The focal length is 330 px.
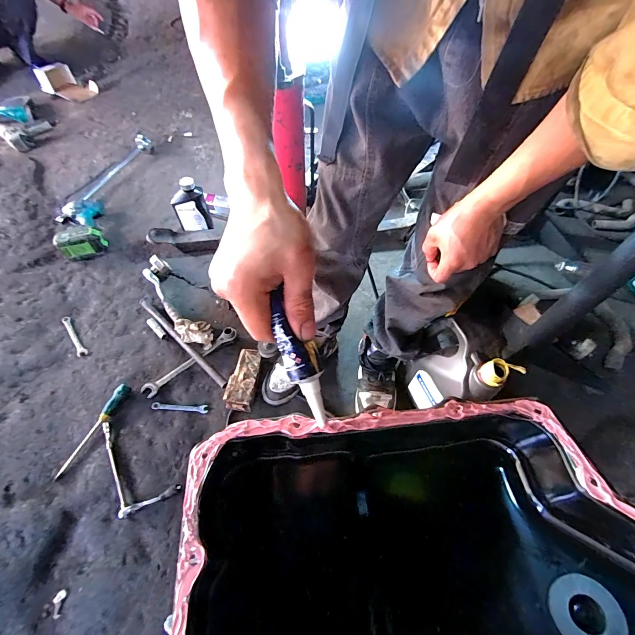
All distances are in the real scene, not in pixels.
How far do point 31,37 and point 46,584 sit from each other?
2589 mm

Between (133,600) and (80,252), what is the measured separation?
1.030 meters

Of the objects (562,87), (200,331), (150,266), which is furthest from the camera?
(150,266)

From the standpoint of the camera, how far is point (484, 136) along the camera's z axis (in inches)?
14.71

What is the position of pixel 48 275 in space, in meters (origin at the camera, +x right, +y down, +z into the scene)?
(-0.895, -0.140, 1.084)

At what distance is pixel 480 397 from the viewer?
62.7 centimetres

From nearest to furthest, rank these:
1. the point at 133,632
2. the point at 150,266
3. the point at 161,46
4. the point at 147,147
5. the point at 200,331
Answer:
the point at 133,632, the point at 200,331, the point at 150,266, the point at 147,147, the point at 161,46

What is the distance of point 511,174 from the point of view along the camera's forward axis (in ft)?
1.168

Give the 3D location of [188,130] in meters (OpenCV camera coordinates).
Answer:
(-0.657, -0.950, 1.660)

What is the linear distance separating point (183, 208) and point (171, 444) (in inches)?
28.98

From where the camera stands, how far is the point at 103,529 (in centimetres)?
69.6

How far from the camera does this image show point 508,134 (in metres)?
0.371

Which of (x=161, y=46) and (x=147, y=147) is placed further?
(x=161, y=46)

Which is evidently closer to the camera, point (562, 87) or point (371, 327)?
point (562, 87)

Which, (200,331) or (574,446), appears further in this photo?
(200,331)

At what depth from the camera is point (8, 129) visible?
1.532 metres

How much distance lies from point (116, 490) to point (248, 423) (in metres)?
0.663

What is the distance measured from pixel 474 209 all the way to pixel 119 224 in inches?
50.79

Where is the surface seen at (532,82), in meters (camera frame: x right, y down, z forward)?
(0.213, -0.233, 0.323)

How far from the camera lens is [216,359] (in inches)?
36.45

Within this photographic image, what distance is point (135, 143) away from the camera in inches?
60.73

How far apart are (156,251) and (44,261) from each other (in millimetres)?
371

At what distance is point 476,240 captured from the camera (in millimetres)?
439
